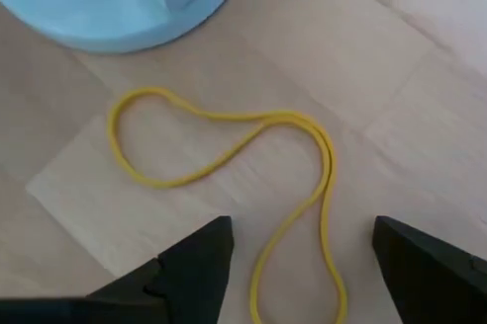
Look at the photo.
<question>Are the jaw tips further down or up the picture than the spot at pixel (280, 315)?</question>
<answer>up</answer>
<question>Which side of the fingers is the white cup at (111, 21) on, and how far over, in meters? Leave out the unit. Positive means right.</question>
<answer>-0.067</answer>
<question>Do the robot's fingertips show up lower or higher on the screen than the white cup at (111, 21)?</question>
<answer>lower</answer>
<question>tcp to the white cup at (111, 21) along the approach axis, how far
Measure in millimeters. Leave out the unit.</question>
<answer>24</answer>
